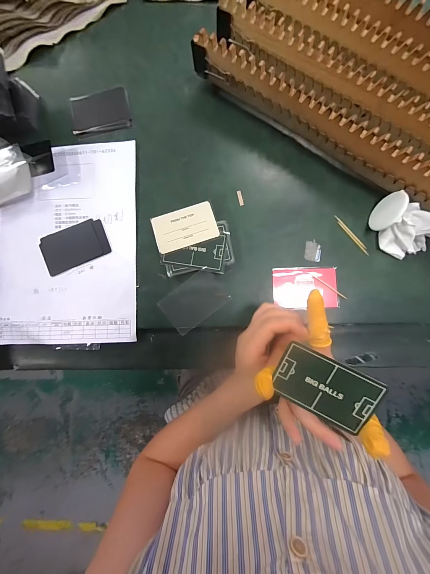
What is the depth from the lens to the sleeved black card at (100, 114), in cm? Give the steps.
Opposite edges: (71, 117), (129, 105)
Actual size across the line of sight: about 9.1 cm
Size in the image = sqrt((129 - 71)^2 + (117 - 105)^2) = 59 px
Focal length: about 250 px
Distance from the camera = focal length * actual size / size in the image = 250 * 9.1 / 59 = 38.6 cm
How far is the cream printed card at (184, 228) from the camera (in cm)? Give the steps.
Opposite edges: (154, 237), (215, 218)
Actual size across the line of sight: about 8.7 cm
Size in the image = sqrt((215 - 154)^2 + (237 - 218)^2) = 64 px
Distance from the camera = focal length * actual size / size in the image = 250 * 8.7 / 64 = 34.0 cm
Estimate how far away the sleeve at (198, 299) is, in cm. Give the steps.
Opposite edges: (168, 320), (219, 280)
Actual size across the line of sight: about 9.0 cm
Size in the image = sqrt((219 - 168)^2 + (320 - 280)^2) = 65 px
Distance from the camera = focal length * actual size / size in the image = 250 * 9.0 / 65 = 34.6 cm
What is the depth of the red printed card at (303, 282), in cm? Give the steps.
Opposite edges: (272, 294), (339, 292)
Actual size across the line of sight: about 9.2 cm
Size in the image = sqrt((339 - 272)^2 + (294 - 292)^2) = 67 px
Distance from the camera = focal length * actual size / size in the image = 250 * 9.2 / 67 = 34.3 cm
